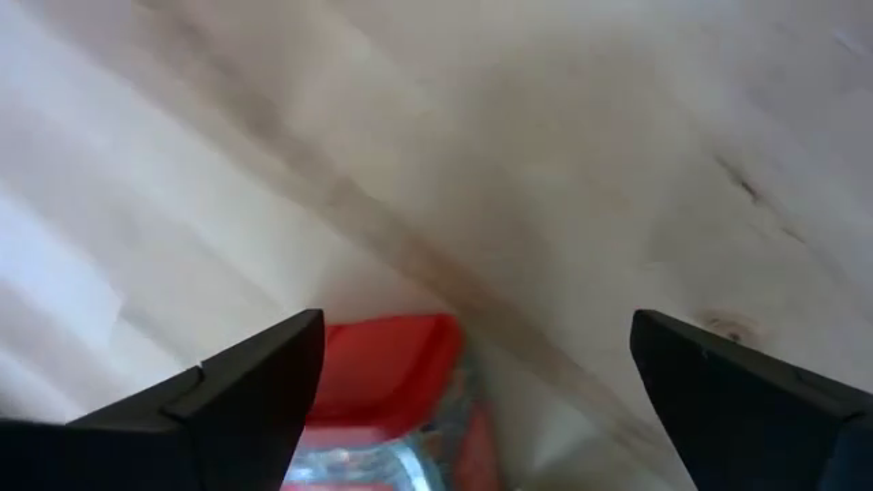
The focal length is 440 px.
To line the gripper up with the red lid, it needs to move 24 millimeters left.
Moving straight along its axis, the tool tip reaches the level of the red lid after 7 millimeters.
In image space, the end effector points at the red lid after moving down.
